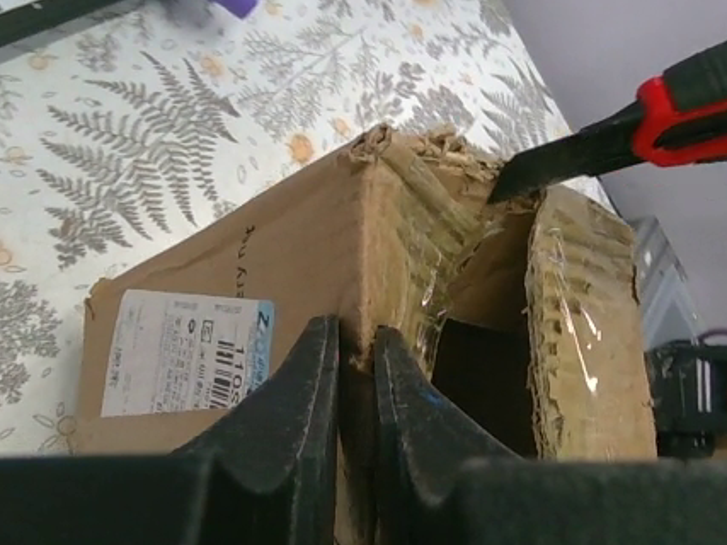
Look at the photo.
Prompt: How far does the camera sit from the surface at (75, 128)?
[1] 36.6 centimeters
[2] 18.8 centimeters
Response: [1]

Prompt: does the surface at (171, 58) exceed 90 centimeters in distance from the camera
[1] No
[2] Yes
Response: [1]

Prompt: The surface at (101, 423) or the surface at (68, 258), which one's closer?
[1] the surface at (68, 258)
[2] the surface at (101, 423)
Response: [2]

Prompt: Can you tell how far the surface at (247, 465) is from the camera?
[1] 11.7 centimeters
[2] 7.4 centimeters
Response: [2]

